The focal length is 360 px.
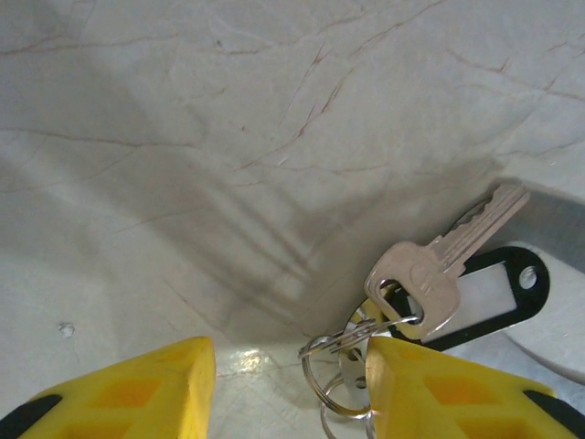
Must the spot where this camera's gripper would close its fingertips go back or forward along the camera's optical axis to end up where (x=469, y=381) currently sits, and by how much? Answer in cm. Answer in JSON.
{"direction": "back", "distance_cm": 2.2}

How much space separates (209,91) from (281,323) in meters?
0.066

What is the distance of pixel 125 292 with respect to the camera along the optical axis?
9.9cm

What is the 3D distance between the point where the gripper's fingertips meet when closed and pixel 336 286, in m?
0.024

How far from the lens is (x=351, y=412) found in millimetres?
110

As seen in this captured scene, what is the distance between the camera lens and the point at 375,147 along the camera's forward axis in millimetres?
97

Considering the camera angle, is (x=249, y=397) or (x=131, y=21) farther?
(x=249, y=397)

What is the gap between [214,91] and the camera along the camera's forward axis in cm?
9.1

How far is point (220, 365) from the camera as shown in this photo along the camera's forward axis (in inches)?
4.13

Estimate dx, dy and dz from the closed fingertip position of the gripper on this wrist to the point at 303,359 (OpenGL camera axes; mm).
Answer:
(4, -6, -14)

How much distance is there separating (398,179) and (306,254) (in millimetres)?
33

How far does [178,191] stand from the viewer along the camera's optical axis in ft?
0.311

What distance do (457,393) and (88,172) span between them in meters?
0.101

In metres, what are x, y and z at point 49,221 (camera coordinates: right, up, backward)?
(-0.063, 0.000, -0.094)

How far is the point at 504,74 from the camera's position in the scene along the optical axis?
96mm

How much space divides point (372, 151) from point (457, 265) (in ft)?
0.138

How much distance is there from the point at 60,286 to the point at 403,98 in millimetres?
106

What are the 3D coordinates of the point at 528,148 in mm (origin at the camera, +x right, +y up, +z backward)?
(68, 20, -100)

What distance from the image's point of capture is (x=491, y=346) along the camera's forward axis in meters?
0.111

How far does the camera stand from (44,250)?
9.5 centimetres

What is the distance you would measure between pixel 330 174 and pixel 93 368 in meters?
0.087

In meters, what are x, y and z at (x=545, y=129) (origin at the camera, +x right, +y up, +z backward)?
(0.072, 0.026, -0.099)

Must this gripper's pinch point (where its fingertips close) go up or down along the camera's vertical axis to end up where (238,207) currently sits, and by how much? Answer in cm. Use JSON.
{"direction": "up", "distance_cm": 3.9}
